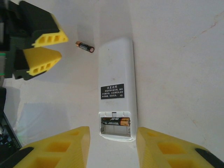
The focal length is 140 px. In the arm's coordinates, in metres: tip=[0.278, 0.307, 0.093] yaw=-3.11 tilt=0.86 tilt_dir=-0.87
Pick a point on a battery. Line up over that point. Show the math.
Battery: pixel (115, 121)
Where the gripper would land: (153, 122)
Error right in the image ≈ -0.043 m
Error up in the image ≈ 0.000 m
Image right, in the arm's axes = (cos(yaw), sin(yaw)) = (cos(-3.11), sin(-3.11)) = (-1.000, -0.032)
Image up, in the arm's axes = (-sin(yaw), cos(yaw)) = (0.032, -1.000)
Move = error right · image right + error up · image up = -0.043 · (-1.000, -0.032) + 0.000 · (0.032, -1.000) = (0.043, 0.001) m
New position = tip + move = (0.278, 0.307) + (0.043, 0.001) = (0.321, 0.308) m
Distance to move = √(0.043² + 0.001²) = 0.043 m
Already lined up (within 0.02 m)? 0.043 ≥ 0.02, so no
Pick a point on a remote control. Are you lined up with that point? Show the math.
Remote control: pixel (117, 70)
Where the gripper would land: (153, 122)
Error right in the image ≈ -0.038 m
Error up in the image ≈ 0.063 m
Image right, in the arm's axes = (cos(yaw), sin(yaw)) = (cos(-3.11), sin(-3.11)) = (-1.000, -0.032)
Image up, in the arm's axes = (-sin(yaw), cos(yaw)) = (0.032, -1.000)
Move = error right · image right + error up · image up = -0.038 · (-1.000, -0.032) + 0.063 · (0.032, -1.000) = (0.040, -0.062) m
New position = tip + move = (0.278, 0.307) + (0.040, -0.062) = (0.318, 0.245) m
Distance to move = √(0.040² + (-0.062)²) = 0.074 m
Lined up (within 0.02 m)? 0.074 ≥ 0.02, so no
